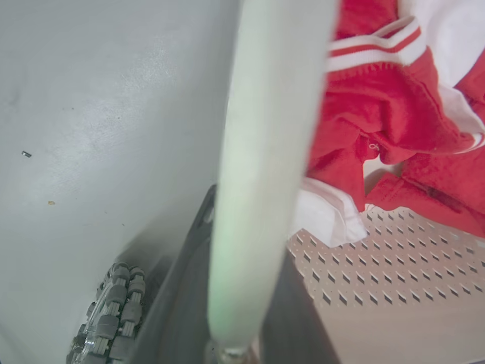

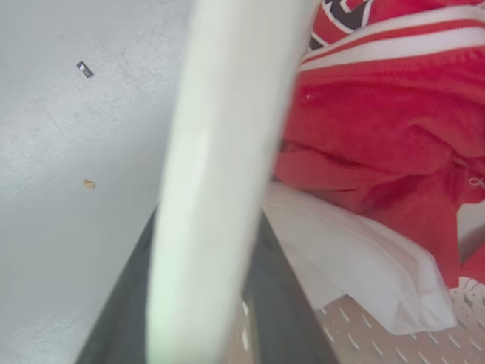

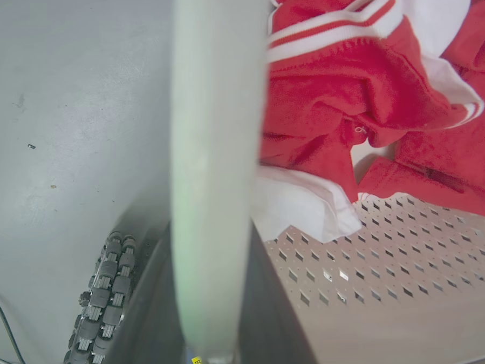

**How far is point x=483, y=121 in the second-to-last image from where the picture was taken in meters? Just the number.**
0.150

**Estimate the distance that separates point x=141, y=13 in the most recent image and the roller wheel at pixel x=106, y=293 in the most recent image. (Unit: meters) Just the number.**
0.372

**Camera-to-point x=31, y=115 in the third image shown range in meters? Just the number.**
0.334

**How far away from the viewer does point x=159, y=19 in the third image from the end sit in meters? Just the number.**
0.251

